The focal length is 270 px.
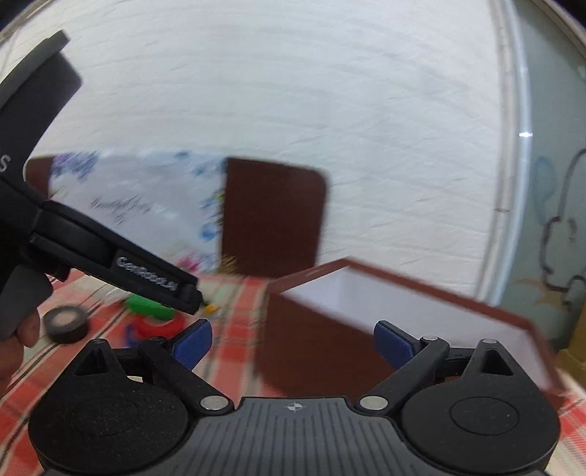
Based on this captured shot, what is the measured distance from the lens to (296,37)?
459 mm

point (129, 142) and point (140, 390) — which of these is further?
point (129, 142)

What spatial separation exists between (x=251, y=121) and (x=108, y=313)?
45.3 cm

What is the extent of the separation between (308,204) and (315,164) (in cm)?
8.7

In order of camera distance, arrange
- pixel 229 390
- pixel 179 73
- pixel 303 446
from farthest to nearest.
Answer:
pixel 179 73 → pixel 229 390 → pixel 303 446

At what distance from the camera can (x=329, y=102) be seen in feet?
1.669

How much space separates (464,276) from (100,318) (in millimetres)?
824

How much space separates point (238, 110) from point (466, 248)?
65.2cm

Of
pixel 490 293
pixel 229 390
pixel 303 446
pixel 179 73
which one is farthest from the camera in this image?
pixel 490 293

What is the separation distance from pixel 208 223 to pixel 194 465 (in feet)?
1.763

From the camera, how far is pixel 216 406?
2.19 inches

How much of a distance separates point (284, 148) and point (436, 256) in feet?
1.451

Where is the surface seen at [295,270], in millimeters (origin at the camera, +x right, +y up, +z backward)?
(-6, -25, -580)

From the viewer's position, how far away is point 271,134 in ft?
1.710

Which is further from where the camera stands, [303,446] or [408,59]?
[408,59]

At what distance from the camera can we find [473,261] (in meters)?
0.637

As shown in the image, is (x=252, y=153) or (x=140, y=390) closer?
(x=140, y=390)

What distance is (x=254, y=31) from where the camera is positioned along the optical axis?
1.466 ft

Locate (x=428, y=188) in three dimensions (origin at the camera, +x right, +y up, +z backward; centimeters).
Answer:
(30.2, 16.4, -56.6)

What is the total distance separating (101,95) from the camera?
0.454 metres

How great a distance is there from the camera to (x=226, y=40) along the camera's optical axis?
449 millimetres

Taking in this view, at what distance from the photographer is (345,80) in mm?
496

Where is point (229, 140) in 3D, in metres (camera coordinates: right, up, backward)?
(-0.144, 0.246, -0.518)
